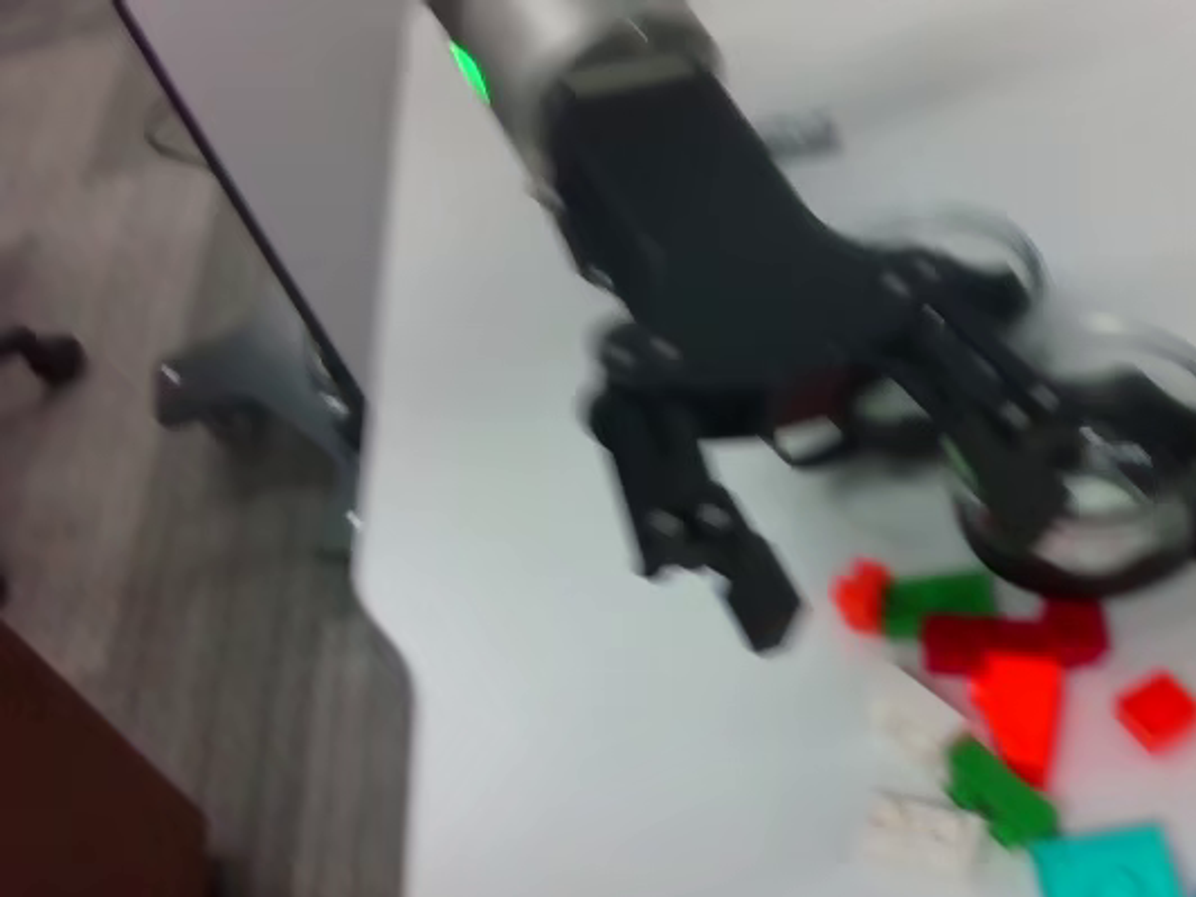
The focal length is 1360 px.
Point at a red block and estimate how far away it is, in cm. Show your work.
Position in the image: (1161, 709)
Edge pixels: (1133, 734), (1185, 687)
Span in the image = √((1185 − 1133)² + (734 − 687)²) = 70 px
Actual span ≈ 1.8 cm
Depth = focal length × actual span ÷ span in the image = 1360 × 1.8 ÷ 70 = 35.0 cm
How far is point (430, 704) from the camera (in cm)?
41.9
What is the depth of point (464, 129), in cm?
61.0
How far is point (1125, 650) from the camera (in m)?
0.379
